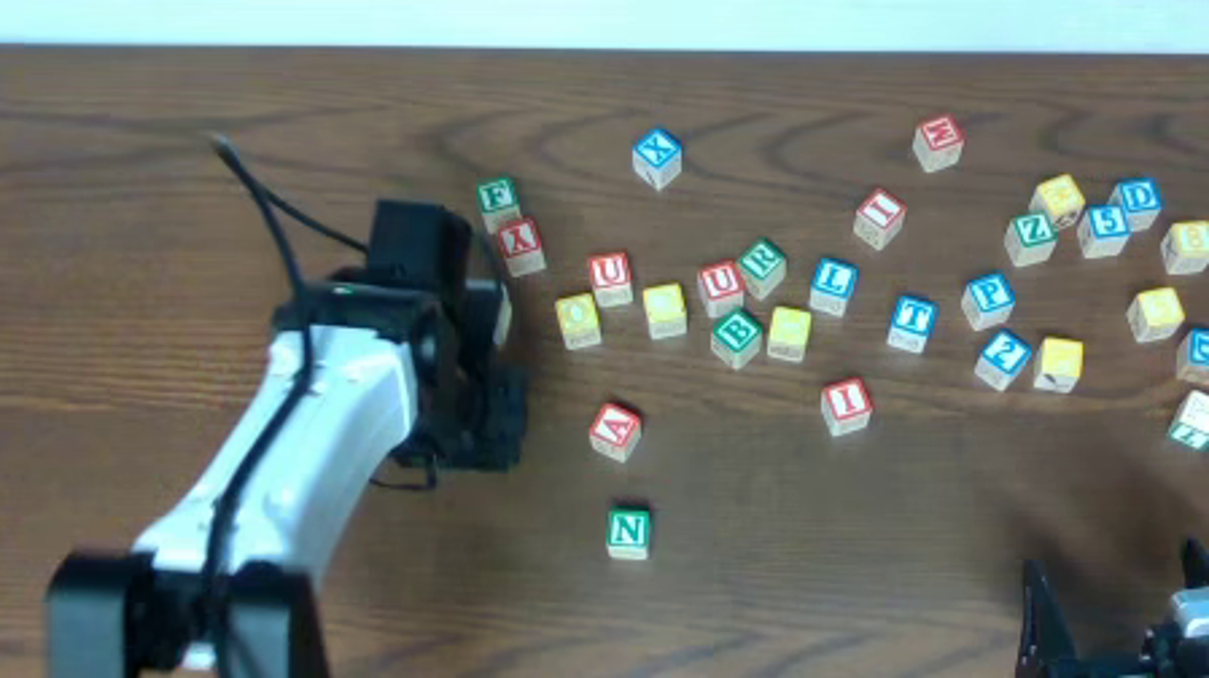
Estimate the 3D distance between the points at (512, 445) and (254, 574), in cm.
34.7
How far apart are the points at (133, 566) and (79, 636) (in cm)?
3.1
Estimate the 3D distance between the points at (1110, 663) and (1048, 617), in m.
0.04
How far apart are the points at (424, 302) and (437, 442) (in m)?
0.15
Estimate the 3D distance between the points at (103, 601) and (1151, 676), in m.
0.53
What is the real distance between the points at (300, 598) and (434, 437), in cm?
30.9
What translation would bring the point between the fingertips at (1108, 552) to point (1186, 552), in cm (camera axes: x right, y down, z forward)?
4.9, 0.0, 0.0
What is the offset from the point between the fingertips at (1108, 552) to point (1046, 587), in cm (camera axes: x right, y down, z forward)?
-4.6, 1.9, -2.9
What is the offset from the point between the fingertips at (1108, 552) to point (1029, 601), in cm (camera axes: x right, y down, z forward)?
-5.1, 2.9, -0.9
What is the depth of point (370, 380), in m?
0.58
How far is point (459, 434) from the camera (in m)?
0.77
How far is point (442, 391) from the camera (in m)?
0.67
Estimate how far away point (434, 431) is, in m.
0.75
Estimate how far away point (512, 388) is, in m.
0.80
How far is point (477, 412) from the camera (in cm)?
78.0
